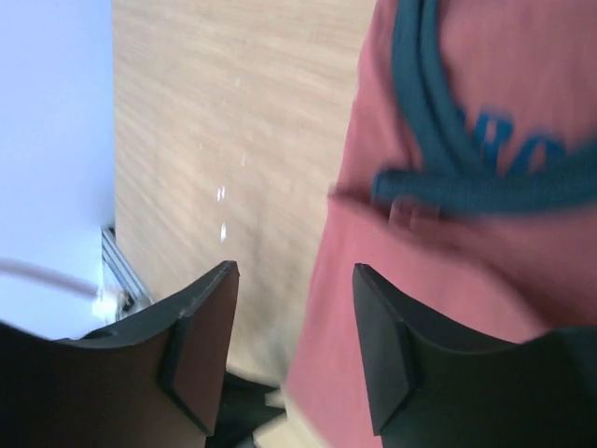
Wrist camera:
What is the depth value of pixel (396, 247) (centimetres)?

Pixel (396, 247) sits about 23.1 cm away.

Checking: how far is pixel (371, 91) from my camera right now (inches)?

It's roughly 8.8 in from the lens.

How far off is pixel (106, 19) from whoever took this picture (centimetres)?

Approximately 56.3 cm.

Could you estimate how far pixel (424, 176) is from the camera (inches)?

7.9 in or so.

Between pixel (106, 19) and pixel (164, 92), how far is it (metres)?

Around 0.252 m.

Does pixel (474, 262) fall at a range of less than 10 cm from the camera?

No.

